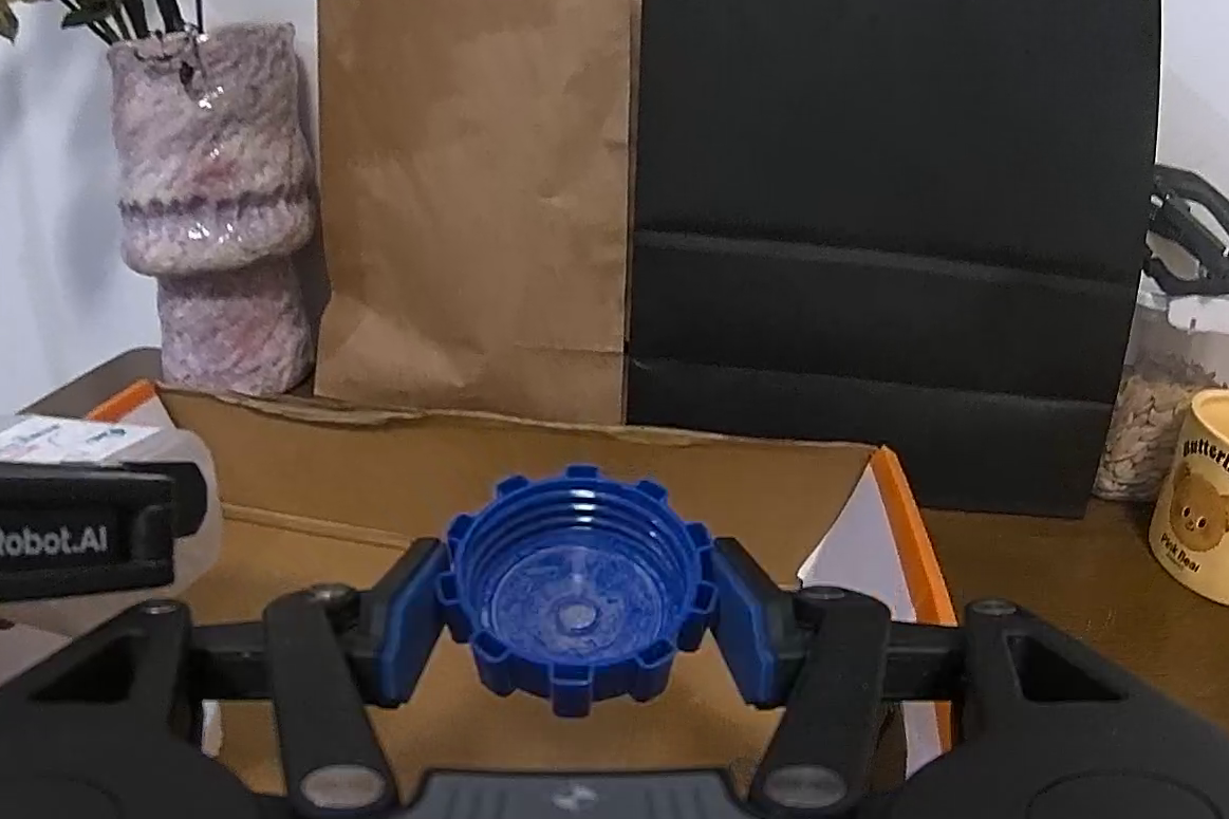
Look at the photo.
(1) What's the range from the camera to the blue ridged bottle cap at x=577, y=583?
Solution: That's 14.3 centimetres.
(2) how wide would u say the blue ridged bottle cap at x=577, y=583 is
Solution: Close to 4.7 centimetres.
